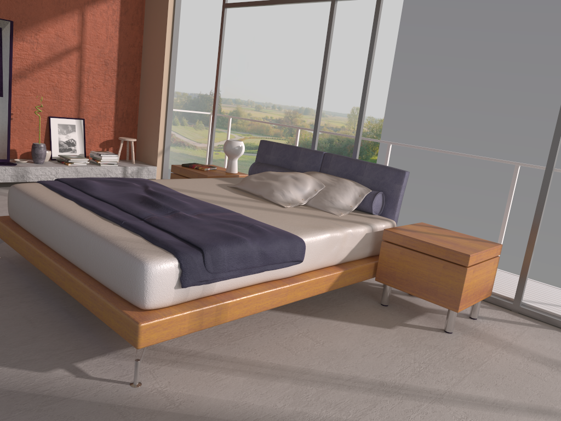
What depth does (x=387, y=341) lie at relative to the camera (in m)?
2.97

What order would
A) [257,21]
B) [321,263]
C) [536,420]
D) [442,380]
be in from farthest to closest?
[257,21]
[321,263]
[442,380]
[536,420]

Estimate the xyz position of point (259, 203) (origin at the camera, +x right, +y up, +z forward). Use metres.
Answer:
(-0.16, 0.06, 3.74)

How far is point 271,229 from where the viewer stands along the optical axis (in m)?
2.90

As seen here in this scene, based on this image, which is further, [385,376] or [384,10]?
[384,10]

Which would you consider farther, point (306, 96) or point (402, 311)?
point (306, 96)

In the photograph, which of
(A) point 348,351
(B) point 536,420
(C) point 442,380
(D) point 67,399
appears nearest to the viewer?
(D) point 67,399

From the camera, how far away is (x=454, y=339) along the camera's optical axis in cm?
312

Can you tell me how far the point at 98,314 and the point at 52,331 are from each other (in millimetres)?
393

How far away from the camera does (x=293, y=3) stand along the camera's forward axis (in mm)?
5082

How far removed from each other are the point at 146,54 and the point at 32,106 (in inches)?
66.7

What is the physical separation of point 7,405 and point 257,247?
51.7 inches

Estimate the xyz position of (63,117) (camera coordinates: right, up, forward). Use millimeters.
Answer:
(-2809, 1204, 6298)

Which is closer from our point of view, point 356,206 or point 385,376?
point 385,376

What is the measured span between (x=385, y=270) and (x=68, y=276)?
2.05m

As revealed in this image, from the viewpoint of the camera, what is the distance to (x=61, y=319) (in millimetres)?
2722

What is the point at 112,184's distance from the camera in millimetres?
3603

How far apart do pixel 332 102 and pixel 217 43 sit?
6.13 m

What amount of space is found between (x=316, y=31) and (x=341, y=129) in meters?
4.77

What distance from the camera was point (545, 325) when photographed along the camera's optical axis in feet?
11.6

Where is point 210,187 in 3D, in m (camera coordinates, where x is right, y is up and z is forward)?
(-0.60, 0.20, 4.14)

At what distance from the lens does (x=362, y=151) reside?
963 inches

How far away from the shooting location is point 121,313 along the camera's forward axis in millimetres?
2238
